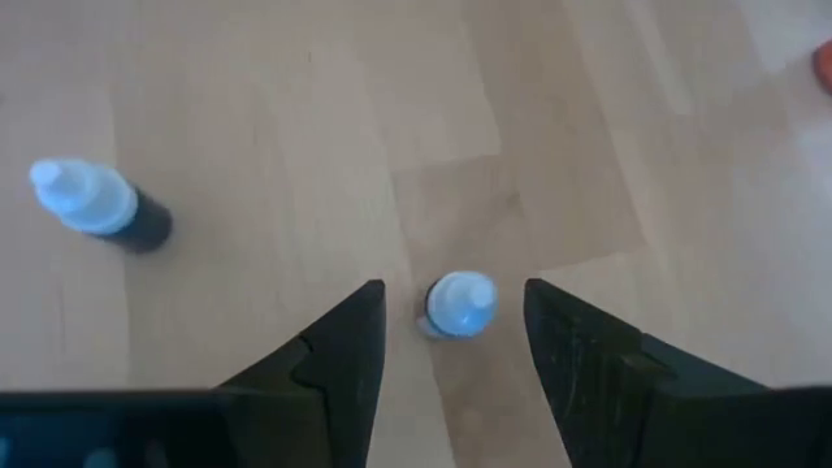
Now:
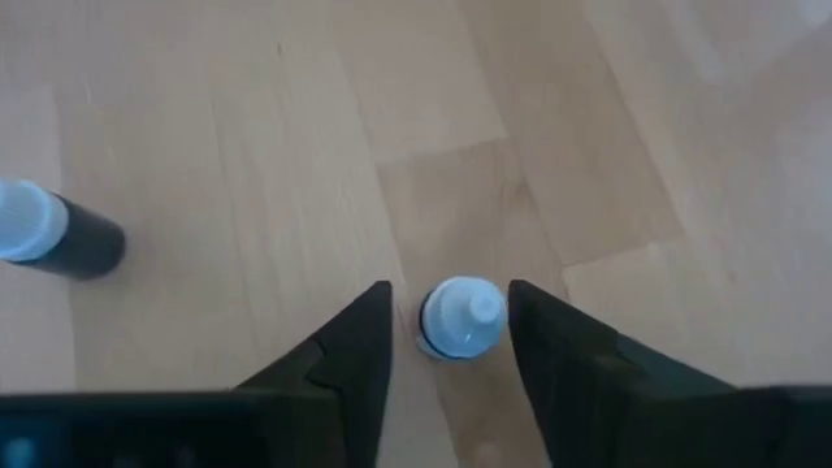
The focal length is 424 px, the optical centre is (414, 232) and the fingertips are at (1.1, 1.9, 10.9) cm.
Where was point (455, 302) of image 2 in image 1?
[456, 291]
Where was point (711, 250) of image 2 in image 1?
[668, 262]
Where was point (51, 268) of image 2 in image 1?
[115, 242]
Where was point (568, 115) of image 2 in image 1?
[555, 135]
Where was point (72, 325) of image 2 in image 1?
[125, 292]
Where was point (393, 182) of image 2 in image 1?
[404, 187]
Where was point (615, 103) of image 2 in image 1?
[596, 126]
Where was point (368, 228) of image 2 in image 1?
[381, 225]
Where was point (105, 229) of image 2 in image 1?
[160, 211]
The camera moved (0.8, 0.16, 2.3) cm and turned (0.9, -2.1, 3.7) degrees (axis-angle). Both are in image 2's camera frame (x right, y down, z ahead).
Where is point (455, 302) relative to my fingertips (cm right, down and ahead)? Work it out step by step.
Match in image 1: (456, 291)
Lens distortion: small
Corrected for the turn = (456, 291) rotated by (-0.9, 2.1, -3.7) degrees = (476, 295)
Shift in x = 476 - 455 = 21 px
Pixels from centre = 476 - 414 = 62 px
Depth = (focal length * move right - pixels from centre * move ahead) / shift = (424 * 0.8 - 62 * 2.3) / 21 = (339.2 - 142.6) / 21 = 196.6 / 21 = 9.4 cm
Right of the camera = (x - centre x) * depth / focal length = (455 - 414) * 9.4 / 424 = 0.9 cm
Down from the camera = (y - centre y) * depth / focal length = (302 - 232) * 9.4 / 424 = 1.6 cm
Offset = (right, down, depth) - fingertips = (0.9, 1.6, 9.4) - (1.1, 1.9, 10.9) = (-0.2, -0.3, -1.5) cm
Is that point where the fingertips would close? yes
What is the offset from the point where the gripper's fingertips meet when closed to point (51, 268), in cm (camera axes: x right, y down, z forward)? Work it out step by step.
Match in image 1: (115, 242)
Lens distortion: small
Corrected for the turn = (115, 242) rotated by (-0.9, 2.1, -3.7) degrees = (139, 267)
Shift in x = 139 - 51 = 88 px
Pixels from centre = 139 - 414 = -275 px
Depth = (focal length * move right - pixels from centre * move ahead) / shift = (424 * 0.8 - (-275) * 2.3) / 88 = (339.2 - (-632.5)) / 88 = 971.7 / 88 = 11.0 cm
Right of the camera ~ -9.6 cm
Down from the camera ~ 1.0 cm
Offset = (right, down, depth) - fingertips = (-9.6, 1.0, 11.0) - (1.1, 1.9, 10.9) = (-10.7, -0.9, 0.1) cm
Is that point where the fingertips would close? no
